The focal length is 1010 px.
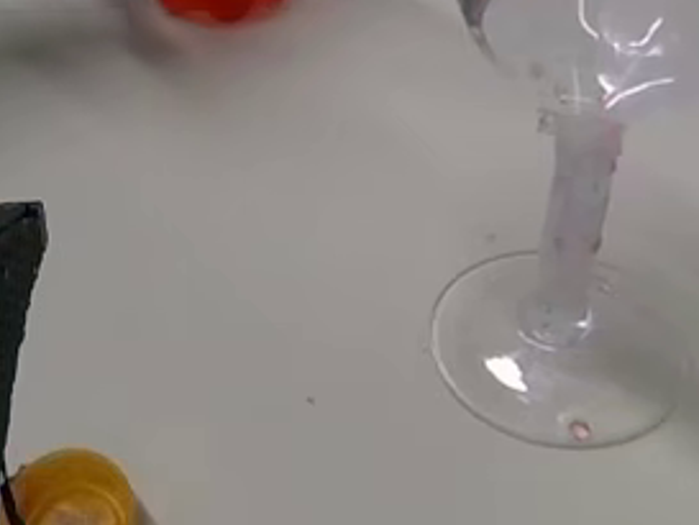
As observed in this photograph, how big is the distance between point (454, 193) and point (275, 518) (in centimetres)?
12.4

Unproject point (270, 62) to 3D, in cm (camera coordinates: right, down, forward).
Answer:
(-2.9, -7.6, 37.6)

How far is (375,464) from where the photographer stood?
0.831ft

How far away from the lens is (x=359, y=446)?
10.12 inches

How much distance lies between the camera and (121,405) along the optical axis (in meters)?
0.266

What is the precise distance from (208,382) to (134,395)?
2.0 centimetres

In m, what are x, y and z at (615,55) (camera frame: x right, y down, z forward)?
(0.050, -0.039, 0.188)

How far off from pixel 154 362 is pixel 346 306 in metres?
0.056

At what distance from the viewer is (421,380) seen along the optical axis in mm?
271

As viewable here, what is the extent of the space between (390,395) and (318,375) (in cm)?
2.0

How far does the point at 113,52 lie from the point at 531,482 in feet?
0.763

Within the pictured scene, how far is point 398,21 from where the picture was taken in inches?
15.54

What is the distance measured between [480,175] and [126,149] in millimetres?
119

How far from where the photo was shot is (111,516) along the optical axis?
23.6 cm

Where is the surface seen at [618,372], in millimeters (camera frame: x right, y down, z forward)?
(70, 28, 271)

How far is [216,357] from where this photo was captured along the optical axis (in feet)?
0.912

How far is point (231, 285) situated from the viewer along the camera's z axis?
0.296 m

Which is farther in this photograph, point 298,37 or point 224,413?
point 298,37

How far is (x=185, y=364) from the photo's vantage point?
276 millimetres
